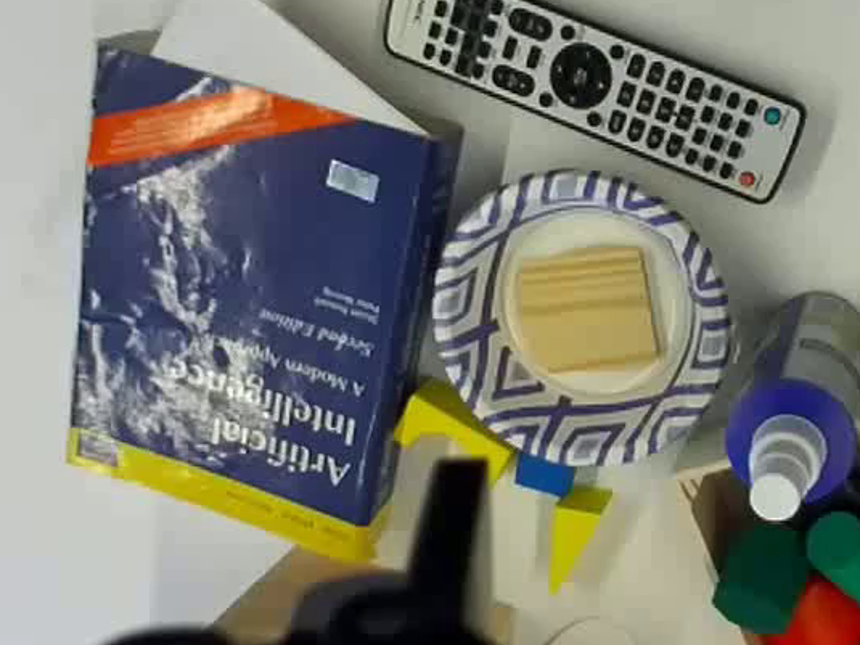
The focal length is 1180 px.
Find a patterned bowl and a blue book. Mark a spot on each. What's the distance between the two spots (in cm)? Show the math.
Patterned bowl: at (695, 325), depth ≈ 56.8 cm
Blue book: at (238, 283), depth ≈ 60.5 cm
Offset across the image ≈ 23.2 cm
Depth offset = 60.5 − 56.8 = 3.7 cm
Total distance = √(offset across the image² + depth offset²) = √(23.2² + 3.7²) = 23.5 cm
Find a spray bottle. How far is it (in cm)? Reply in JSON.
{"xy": [806, 398], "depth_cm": 45.7}
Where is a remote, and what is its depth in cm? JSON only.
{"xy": [595, 79], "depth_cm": 55.9}
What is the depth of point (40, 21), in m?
0.640
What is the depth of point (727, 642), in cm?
62.9
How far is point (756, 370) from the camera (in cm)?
51.6
